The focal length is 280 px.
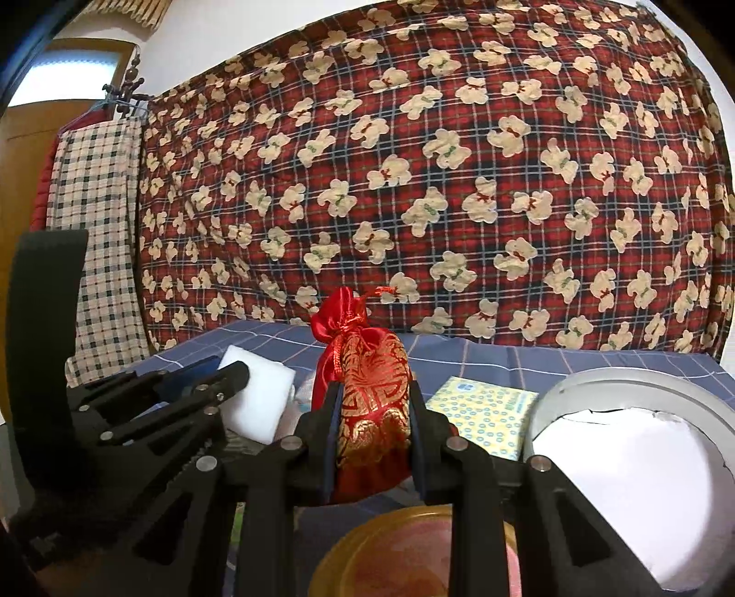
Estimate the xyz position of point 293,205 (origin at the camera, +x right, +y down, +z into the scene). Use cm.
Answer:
(-14.9, -21.3, 50.3)

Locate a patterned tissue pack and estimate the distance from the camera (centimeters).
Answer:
(483, 413), 19.7 centimeters

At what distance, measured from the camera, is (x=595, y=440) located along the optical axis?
0.192 metres

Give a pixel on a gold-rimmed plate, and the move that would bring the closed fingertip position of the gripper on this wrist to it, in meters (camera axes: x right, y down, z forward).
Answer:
(400, 556), offset (0.012, 0.075, -0.034)

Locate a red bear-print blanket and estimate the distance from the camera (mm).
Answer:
(414, 184), 423 mm

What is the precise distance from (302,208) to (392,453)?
1.623ft

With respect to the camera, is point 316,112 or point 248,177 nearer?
point 316,112

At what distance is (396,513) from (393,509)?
0.064m

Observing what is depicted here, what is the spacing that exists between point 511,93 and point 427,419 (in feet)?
1.685

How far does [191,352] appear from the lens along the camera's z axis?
0.454m

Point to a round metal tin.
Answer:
[643, 423]

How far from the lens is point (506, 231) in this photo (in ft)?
1.336

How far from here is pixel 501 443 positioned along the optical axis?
0.531ft

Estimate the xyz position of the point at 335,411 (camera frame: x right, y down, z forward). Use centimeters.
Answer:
(-1.3, 3.4, 9.6)

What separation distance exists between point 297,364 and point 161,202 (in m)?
0.765

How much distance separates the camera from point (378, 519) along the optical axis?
0.397 ft

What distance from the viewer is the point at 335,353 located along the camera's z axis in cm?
13.4

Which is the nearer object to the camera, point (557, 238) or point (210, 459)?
point (210, 459)

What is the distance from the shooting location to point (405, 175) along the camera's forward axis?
1.386 ft

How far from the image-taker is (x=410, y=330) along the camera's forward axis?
52.4 cm

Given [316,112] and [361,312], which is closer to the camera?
[361,312]
